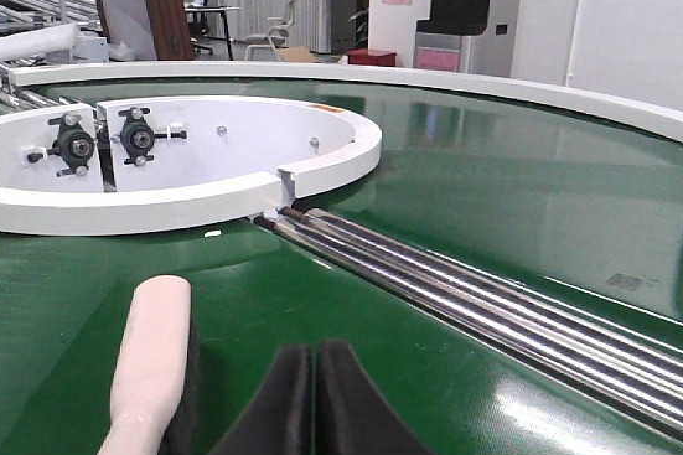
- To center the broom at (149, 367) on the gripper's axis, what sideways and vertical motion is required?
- 8.3 cm to the left and 11.2 cm down.
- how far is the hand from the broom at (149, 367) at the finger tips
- 22.6 cm.
